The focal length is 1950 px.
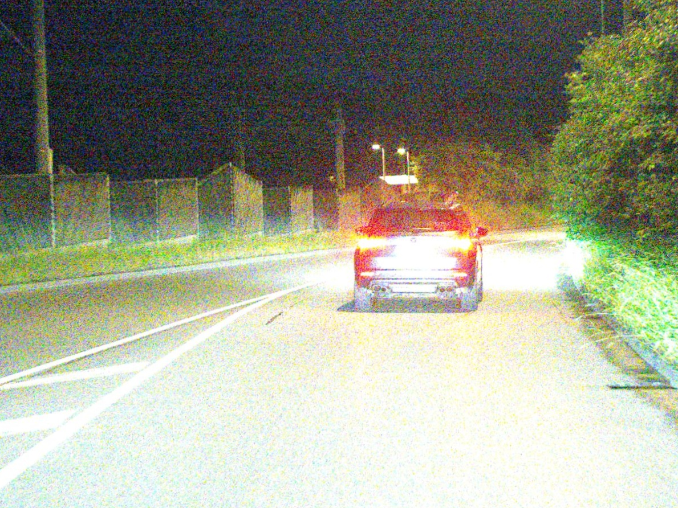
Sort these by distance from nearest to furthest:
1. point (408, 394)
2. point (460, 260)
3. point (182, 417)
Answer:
point (182, 417), point (408, 394), point (460, 260)

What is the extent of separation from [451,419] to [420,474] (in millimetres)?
3206

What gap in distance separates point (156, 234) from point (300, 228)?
639 inches

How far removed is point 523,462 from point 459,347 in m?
9.98

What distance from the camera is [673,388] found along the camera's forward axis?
1699 centimetres

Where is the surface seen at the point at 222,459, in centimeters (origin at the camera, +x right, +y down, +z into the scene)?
(-72, 126, 1215)

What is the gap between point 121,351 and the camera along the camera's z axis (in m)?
21.2

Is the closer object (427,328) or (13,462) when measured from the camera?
(13,462)

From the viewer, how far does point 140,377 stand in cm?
1805

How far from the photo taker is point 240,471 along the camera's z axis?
11.5 m

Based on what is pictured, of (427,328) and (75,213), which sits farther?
(75,213)

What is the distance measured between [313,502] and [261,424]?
12.6 ft

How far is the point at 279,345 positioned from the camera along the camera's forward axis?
22097 millimetres

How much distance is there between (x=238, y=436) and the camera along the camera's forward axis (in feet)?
43.6

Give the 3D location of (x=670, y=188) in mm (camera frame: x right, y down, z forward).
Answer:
(4061, -802, 23825)

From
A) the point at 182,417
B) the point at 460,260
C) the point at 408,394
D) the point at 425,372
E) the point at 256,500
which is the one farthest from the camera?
the point at 460,260

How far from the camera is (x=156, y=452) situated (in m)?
12.4

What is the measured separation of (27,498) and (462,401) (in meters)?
6.00

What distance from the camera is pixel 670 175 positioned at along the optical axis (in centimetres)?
2406

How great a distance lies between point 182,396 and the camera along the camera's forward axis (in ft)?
53.0

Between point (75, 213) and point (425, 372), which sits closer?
point (425, 372)

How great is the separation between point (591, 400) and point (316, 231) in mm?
49738

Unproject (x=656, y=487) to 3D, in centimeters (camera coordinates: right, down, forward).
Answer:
(177, 129, 1086)
